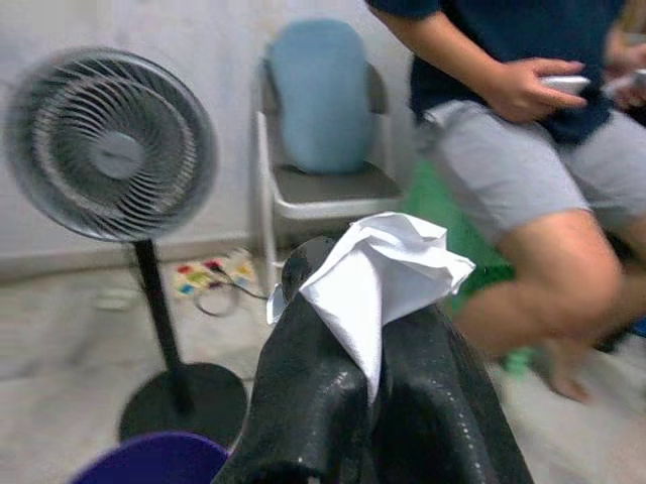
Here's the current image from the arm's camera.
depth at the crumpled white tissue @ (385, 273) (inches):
2.5
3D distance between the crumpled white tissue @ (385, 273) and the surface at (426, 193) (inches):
36.9
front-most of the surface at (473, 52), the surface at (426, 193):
surface at (473, 52)
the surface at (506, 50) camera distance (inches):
27.3
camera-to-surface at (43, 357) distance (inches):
42.0
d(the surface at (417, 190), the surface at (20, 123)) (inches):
30.6
